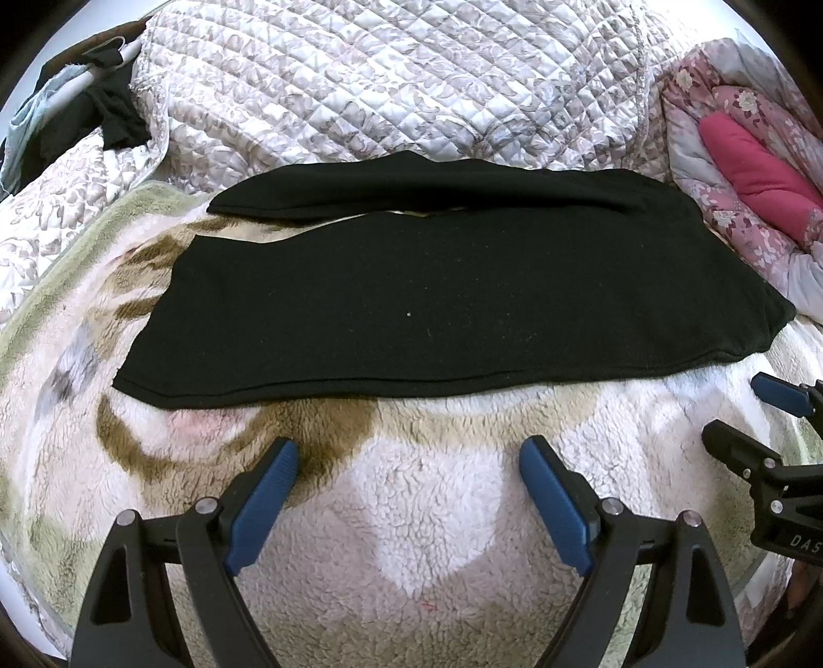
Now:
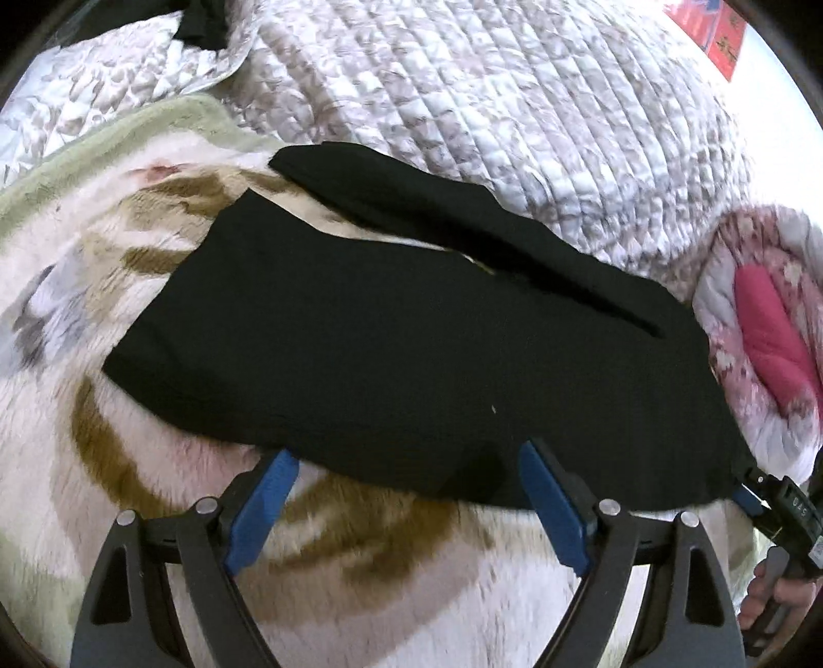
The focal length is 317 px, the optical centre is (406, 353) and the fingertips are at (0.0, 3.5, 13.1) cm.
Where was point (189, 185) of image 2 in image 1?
[151, 250]
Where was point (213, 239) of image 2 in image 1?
[176, 279]
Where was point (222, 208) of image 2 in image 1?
[178, 256]
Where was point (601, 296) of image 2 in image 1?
[554, 196]
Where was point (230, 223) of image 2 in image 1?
[185, 263]
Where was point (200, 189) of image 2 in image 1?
[160, 249]
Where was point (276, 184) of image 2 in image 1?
[218, 223]
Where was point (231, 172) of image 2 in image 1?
[180, 229]
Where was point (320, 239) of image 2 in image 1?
[263, 248]
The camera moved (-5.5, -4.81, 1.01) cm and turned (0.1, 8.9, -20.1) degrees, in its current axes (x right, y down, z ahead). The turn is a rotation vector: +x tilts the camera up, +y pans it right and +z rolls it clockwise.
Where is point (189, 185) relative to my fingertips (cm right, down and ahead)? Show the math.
Match in image 1: (151, 250)
Lens distortion: too large to triangulate
Depth ~ 14.5 cm
Right of the camera ~ -13.8 cm
Down from the camera ~ -10.7 cm
Offset = (right, down, depth) - fingertips = (-13.8, -10.7, 14.5) - (0.0, 3.5, 13.1) = (-13.8, -14.2, 1.4) cm
If I closed now, would that point be between the fingertips? no
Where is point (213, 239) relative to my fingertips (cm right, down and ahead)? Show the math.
Match in image 1: (176, 279)
Lens distortion: too large to triangulate
Depth ~ 14.5 cm
Right of the camera ~ -10.8 cm
Down from the camera ~ -6.4 cm
Offset = (right, down, depth) - fingertips = (-10.8, -6.4, 14.5) - (0.0, 3.5, 13.1) = (-10.8, -9.9, 1.4) cm
If I closed now, would that point be between the fingertips? no
